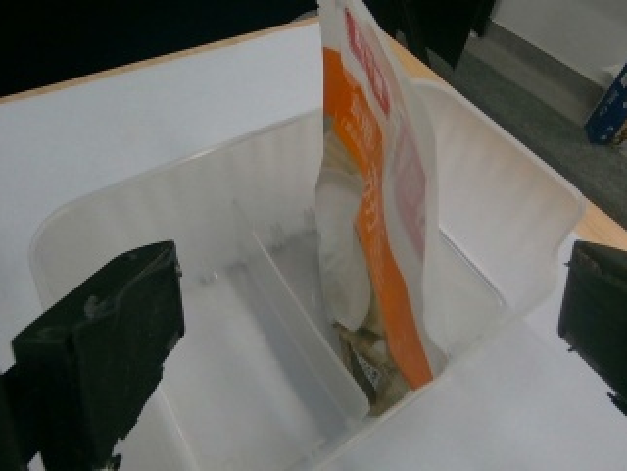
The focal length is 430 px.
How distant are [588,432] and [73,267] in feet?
0.917

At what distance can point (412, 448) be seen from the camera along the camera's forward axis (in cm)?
22.1

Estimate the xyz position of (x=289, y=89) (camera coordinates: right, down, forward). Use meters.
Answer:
(-0.022, -0.133, 0.390)

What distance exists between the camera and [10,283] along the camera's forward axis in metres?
0.268

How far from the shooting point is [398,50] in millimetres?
473

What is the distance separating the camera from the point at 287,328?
10.00 inches

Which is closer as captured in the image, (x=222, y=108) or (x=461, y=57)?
(x=222, y=108)

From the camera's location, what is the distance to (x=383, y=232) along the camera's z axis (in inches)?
5.73

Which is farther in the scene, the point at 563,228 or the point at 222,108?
the point at 222,108

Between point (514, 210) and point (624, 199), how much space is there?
123.6cm

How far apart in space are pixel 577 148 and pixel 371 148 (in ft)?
4.619

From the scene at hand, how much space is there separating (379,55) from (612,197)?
1365mm

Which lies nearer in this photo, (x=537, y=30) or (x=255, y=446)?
(x=255, y=446)

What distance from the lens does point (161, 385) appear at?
9.20 inches

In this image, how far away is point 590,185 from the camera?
1.215 meters

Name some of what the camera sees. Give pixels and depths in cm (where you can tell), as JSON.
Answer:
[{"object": "pouch", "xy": [373, 187]}, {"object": "divider", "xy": [296, 314], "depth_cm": 21.0}, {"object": "clear bin", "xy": [498, 220]}]

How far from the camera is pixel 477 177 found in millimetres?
258

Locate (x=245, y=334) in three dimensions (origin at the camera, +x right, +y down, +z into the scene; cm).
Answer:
(-3.9, 5.8, 25.2)
